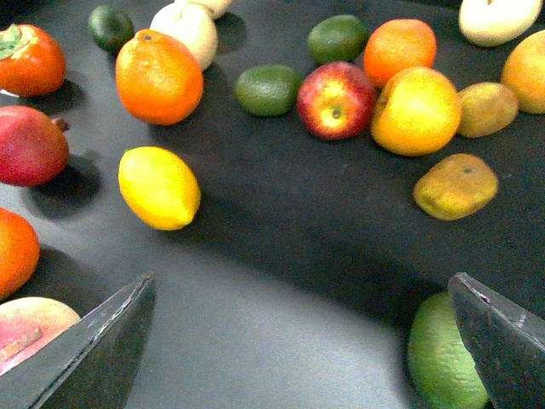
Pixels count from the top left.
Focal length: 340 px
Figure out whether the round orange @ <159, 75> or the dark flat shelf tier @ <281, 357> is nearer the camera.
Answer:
The dark flat shelf tier.
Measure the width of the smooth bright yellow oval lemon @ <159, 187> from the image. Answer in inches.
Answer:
3.4 inches.
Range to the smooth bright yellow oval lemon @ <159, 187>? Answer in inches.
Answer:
11.3 inches.
